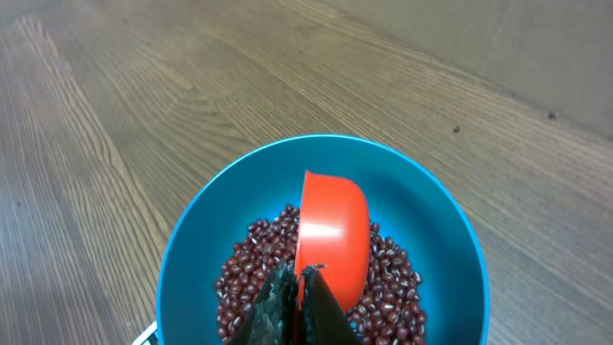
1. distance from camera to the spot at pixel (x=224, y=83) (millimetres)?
418 mm
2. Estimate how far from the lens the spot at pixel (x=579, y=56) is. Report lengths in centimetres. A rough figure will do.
28 cm
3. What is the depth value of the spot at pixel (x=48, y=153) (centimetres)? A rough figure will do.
38 cm
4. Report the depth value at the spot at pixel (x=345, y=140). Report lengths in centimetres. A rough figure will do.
20 cm
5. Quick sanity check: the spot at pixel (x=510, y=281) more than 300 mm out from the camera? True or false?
False
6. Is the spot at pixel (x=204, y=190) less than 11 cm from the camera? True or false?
False
